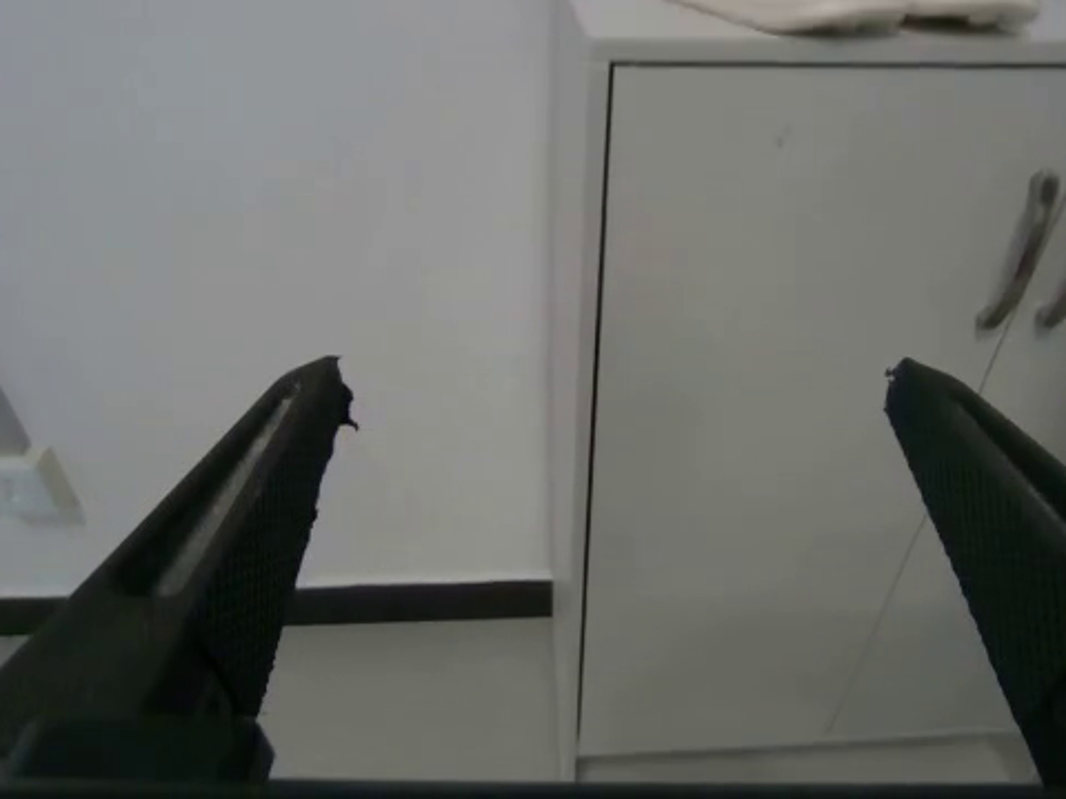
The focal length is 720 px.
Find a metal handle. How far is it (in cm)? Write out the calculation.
Location: (1036, 223)
Opposite edges: (992, 329), (1053, 172)
Span in pixels = √((1053 - 992)² + (329 - 172)²) = 168 px
Physical span ≈ 9.7 cm
Distance = focal length · physical span / span in pixels = 720 · 9.7 / 168 = 41.6 cm
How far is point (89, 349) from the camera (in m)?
0.724
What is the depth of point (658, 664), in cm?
65.0
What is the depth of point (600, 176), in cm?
37.0
